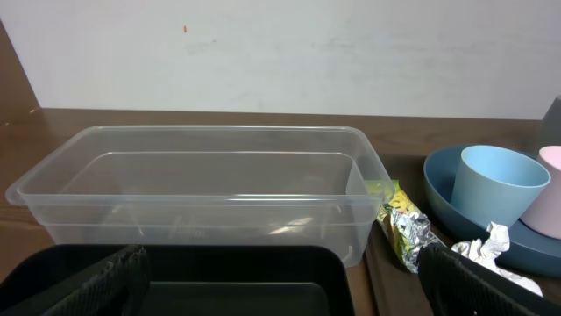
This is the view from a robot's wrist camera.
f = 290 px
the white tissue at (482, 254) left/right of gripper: right
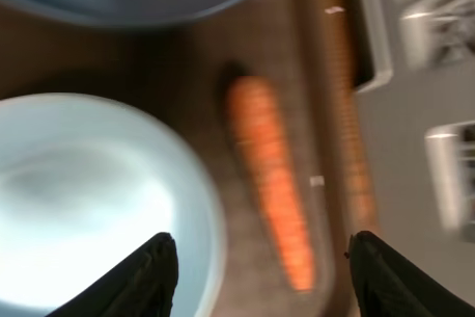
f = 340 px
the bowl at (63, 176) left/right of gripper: left
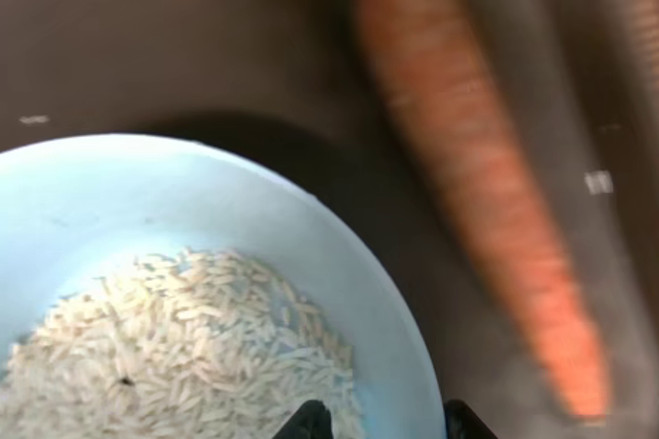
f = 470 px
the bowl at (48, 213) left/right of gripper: left
